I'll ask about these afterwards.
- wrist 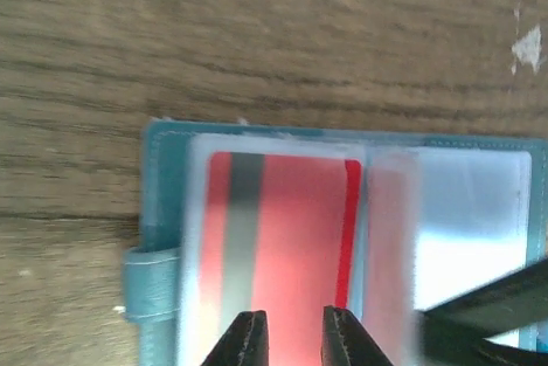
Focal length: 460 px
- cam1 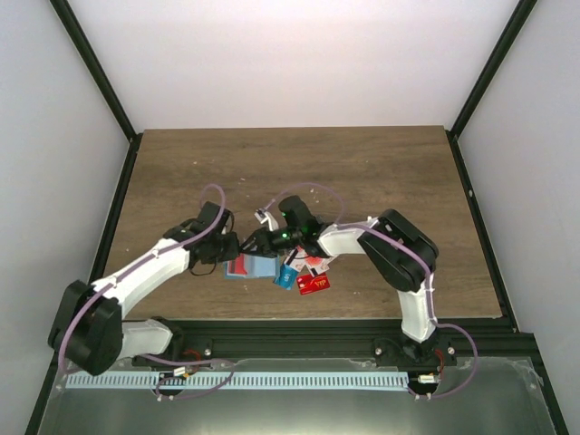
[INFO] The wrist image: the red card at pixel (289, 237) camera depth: 0.146 m
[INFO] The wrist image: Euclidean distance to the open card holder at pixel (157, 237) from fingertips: 0.070 m
